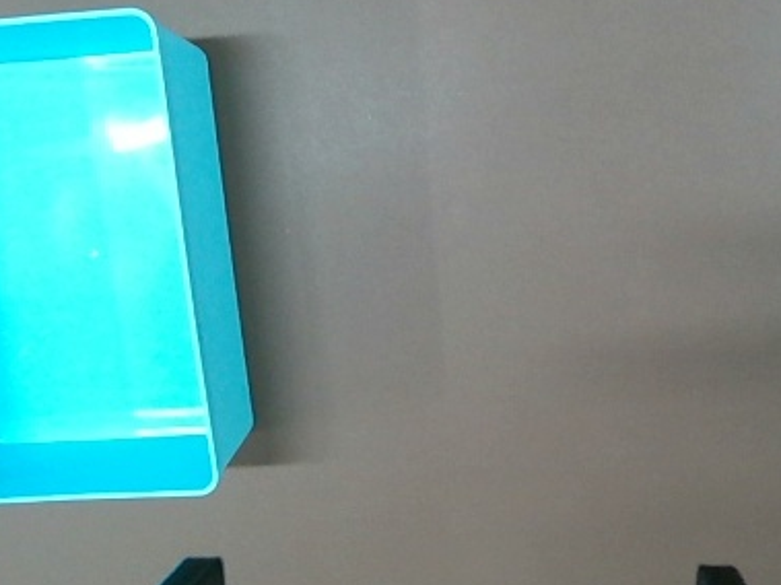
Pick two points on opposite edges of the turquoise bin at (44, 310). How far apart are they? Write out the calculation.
Real size ≈ 32.6 cm
Edges: (21, 19), (58, 499)
Size in pixels = √((58 - 21)² + (499 - 19)²) = 481 px
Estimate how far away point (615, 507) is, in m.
0.646
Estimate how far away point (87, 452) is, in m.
0.630
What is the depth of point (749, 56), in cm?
57.8
